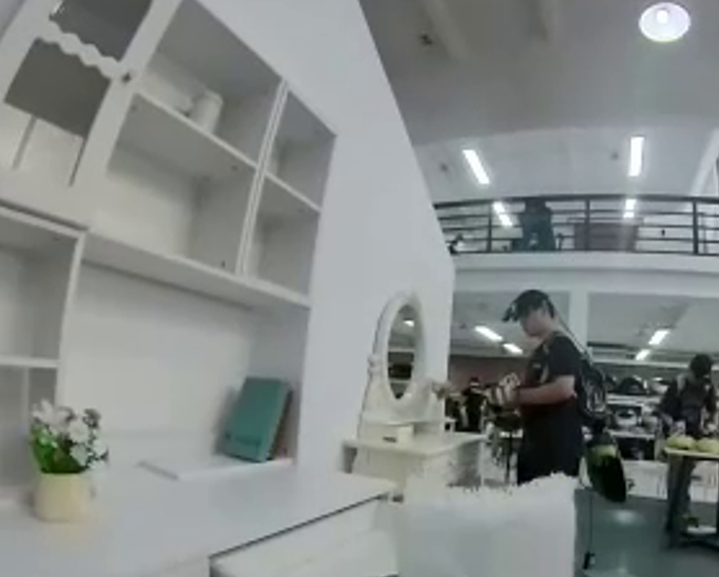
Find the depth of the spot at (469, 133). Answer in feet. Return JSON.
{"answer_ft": 17.6}
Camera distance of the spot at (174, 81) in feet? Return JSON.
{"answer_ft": 3.8}
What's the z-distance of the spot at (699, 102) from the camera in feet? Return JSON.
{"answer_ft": 12.4}
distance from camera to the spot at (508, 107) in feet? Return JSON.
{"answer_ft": 16.6}
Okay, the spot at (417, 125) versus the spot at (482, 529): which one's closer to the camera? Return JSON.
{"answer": "spot at (482, 529)"}
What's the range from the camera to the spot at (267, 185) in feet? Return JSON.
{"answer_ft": 4.0}
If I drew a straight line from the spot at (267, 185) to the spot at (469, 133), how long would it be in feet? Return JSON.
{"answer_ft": 16.0}
